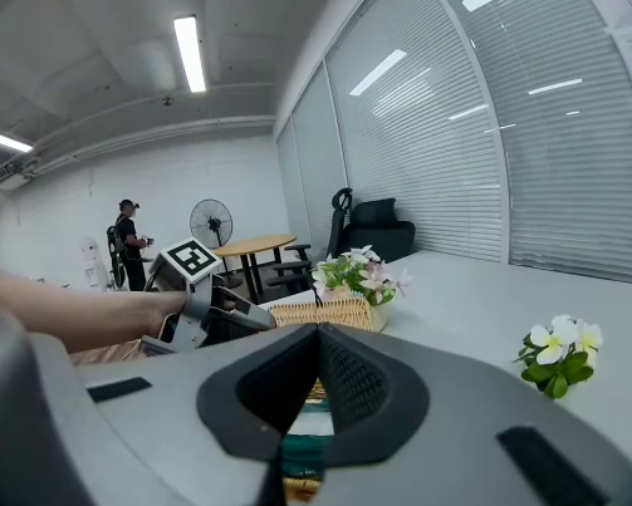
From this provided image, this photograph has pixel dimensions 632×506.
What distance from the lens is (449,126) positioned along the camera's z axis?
0.614 meters

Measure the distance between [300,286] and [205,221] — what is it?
2272 millimetres

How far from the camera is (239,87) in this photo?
2.229m

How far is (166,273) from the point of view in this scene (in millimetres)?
228

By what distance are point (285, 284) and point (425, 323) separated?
82.6 cm

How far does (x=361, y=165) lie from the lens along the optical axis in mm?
1259

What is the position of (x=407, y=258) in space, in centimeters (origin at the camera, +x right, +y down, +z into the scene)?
(45.4, 3.1, 89.2)

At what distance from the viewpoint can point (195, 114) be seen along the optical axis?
2467 millimetres

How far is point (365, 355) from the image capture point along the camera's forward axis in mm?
73

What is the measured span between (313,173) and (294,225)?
1338 mm

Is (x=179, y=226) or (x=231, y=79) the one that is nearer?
(x=231, y=79)

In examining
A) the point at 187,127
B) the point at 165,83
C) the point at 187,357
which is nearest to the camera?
the point at 187,357

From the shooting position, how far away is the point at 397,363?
0.066 meters

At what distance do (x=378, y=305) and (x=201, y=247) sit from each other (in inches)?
14.79

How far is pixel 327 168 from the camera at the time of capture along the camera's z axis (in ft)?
5.726

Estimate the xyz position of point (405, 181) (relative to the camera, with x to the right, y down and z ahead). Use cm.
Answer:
(49.6, -38.8, 94.5)

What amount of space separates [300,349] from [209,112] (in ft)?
12.988

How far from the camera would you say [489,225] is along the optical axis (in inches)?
23.59

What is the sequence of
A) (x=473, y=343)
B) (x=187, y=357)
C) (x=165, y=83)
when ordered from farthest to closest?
(x=165, y=83) > (x=473, y=343) > (x=187, y=357)

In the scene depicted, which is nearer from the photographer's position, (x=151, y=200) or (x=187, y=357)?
(x=187, y=357)

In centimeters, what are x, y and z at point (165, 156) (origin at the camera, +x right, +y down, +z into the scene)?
(-279.4, -170.7, 266.7)

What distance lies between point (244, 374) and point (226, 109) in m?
3.938

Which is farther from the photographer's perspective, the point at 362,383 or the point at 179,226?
the point at 179,226
